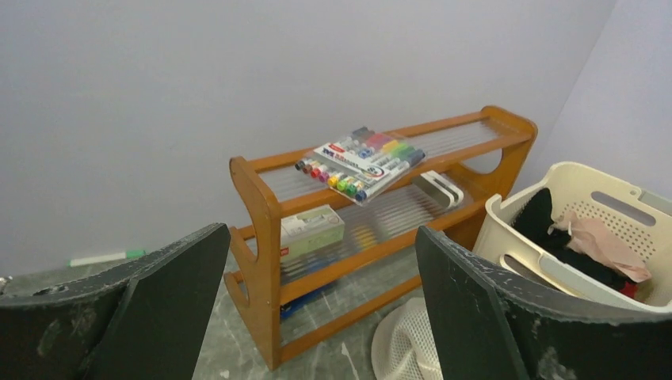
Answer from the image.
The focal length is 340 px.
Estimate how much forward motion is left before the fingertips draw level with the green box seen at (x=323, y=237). ~174 millimeters
